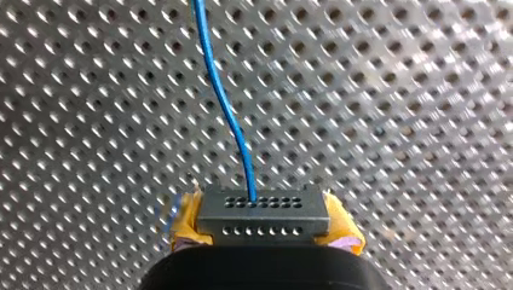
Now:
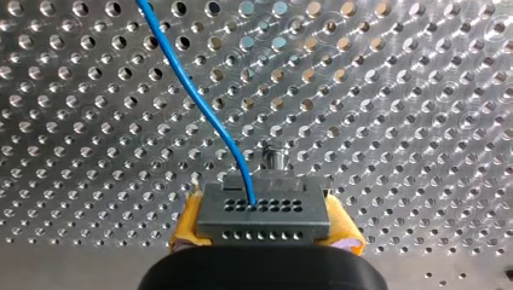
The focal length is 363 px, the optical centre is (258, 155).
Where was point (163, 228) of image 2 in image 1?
out of view
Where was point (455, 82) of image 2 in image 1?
out of view
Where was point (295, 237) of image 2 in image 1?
moved
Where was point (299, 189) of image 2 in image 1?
moved
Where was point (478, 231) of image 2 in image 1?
out of view
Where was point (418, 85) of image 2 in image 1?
out of view
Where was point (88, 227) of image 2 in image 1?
out of view
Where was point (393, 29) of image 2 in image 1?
out of view
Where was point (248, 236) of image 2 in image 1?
moved
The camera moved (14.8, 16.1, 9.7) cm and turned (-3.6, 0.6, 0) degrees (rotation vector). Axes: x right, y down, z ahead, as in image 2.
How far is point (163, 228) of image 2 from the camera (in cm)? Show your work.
In image 1: out of view, so can't triangulate
Estimated depth ≈ 31.2 cm
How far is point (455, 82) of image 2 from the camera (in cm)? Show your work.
In image 1: out of view, so can't triangulate
Estimated depth ≈ 23.7 cm
